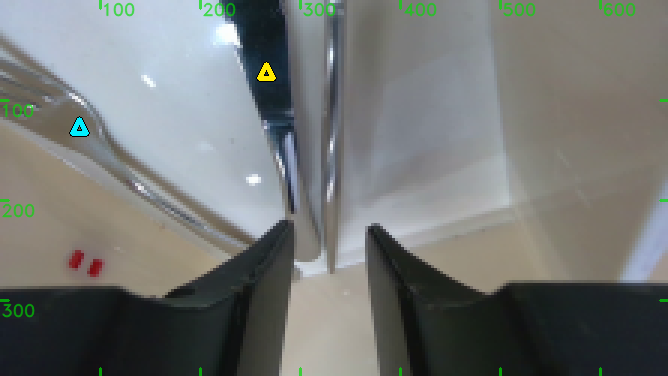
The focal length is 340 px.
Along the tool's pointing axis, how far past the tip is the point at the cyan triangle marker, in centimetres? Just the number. 0.7
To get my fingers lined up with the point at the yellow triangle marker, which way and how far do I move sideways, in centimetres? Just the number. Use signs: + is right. -1.8
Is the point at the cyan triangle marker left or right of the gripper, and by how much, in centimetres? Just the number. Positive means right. -8.6
